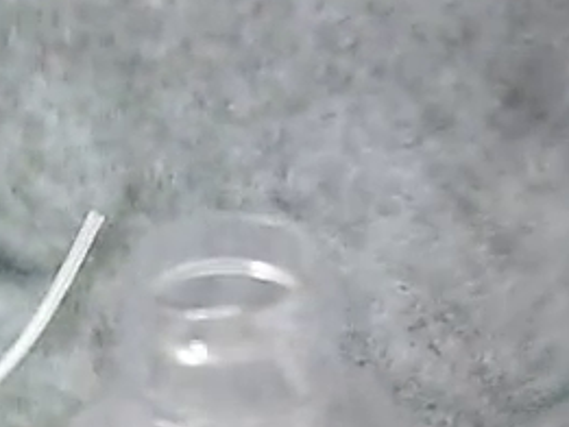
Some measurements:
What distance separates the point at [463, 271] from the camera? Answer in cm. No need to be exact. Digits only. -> 20
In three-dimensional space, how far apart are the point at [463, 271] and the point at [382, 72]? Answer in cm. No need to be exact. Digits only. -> 4
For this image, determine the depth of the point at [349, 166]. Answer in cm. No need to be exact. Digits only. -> 19
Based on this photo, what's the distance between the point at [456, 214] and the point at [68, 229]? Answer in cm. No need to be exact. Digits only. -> 8
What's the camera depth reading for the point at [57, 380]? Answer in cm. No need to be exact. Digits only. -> 21
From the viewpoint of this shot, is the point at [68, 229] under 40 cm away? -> yep
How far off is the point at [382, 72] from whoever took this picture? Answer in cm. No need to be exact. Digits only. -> 19
